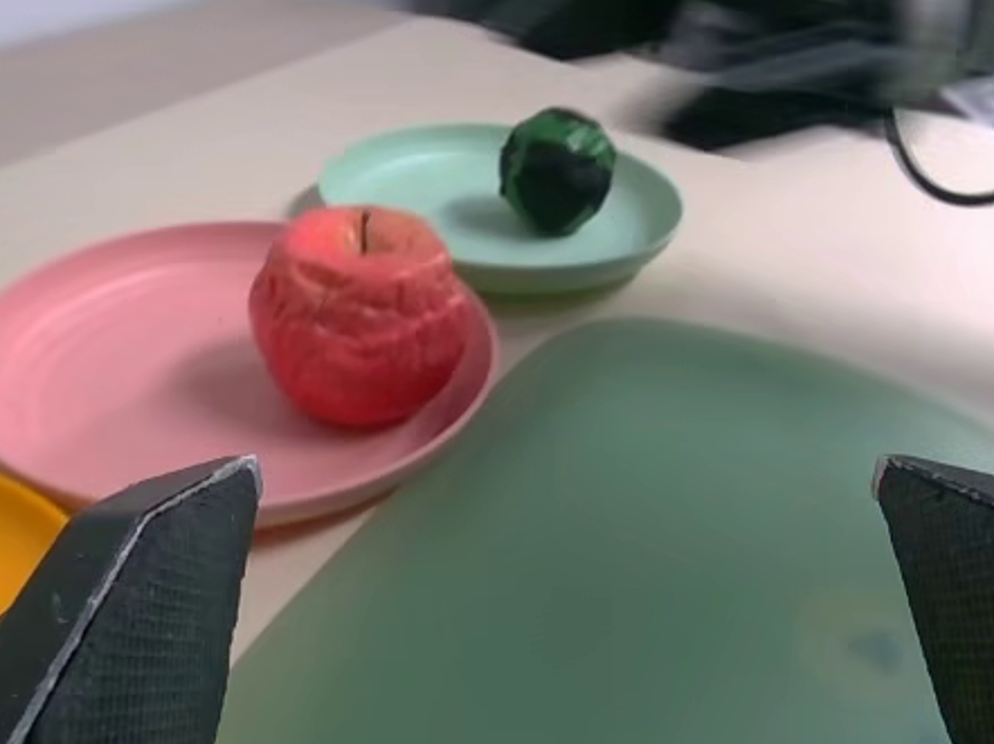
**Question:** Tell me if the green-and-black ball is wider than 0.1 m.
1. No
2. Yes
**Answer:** 1

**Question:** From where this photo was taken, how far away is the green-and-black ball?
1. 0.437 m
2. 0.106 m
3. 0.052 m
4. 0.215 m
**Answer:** 1

